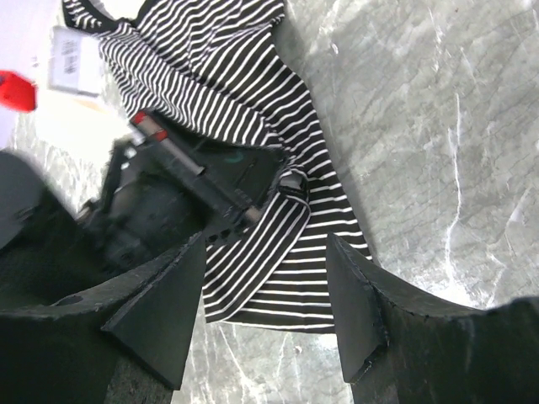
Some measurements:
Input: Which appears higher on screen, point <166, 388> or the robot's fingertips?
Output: the robot's fingertips
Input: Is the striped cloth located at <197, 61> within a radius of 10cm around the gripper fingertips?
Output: no
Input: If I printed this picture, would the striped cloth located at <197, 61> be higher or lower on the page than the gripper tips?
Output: higher
